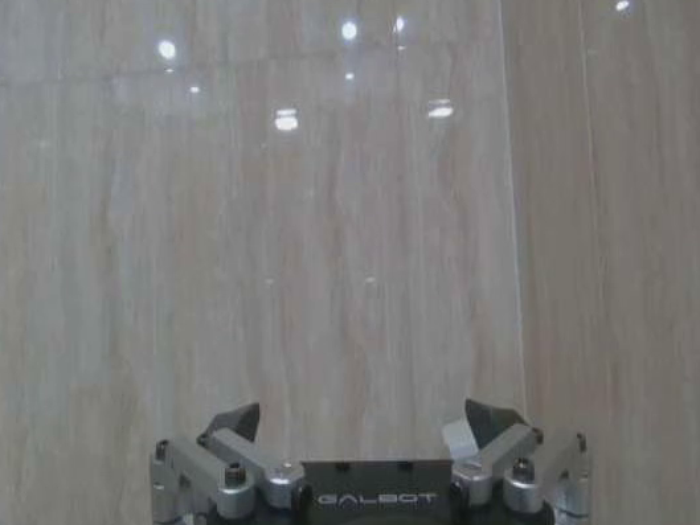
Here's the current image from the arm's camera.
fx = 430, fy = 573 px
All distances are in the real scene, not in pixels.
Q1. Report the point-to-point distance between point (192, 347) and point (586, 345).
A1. 0.590 meters.

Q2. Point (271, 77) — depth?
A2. 0.769 meters.

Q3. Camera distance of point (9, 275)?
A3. 0.743 meters.

